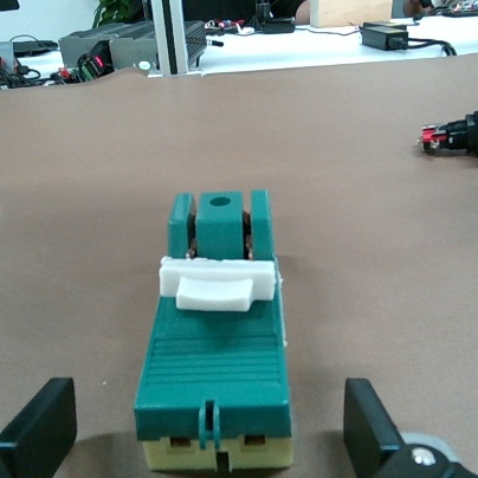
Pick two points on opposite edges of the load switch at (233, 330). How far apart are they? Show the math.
Physical span ≈ 4.3 cm
Edge pixels: (150, 335), (284, 328)
Apparent span = √((284 − 150)² + (335 − 328)²) = 134 px
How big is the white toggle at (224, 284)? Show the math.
Physical span ≈ 4.1 cm
Edge pixels: (160, 283), (274, 286)
Apparent span = √((274 − 160)² + (286 − 283)²) = 114 px
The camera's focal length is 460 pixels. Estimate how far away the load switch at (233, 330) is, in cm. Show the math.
Depth = focal length × physical span / apparent span = 460 × 4.3 / 134 = 14.8 cm
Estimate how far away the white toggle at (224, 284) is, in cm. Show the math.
Depth = focal length × physical span / apparent span = 460 × 4.1 / 114 = 16.5 cm
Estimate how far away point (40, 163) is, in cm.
38.7
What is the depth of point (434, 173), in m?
0.321
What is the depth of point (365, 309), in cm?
19.8
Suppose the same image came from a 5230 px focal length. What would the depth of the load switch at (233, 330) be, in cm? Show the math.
Depth = focal length × physical span / apparent span = 5230 × 4.3 / 134 = 167.8 cm
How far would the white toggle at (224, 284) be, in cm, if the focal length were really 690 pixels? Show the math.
Depth = focal length × physical span / apparent span = 690 × 4.1 / 114 = 24.8 cm
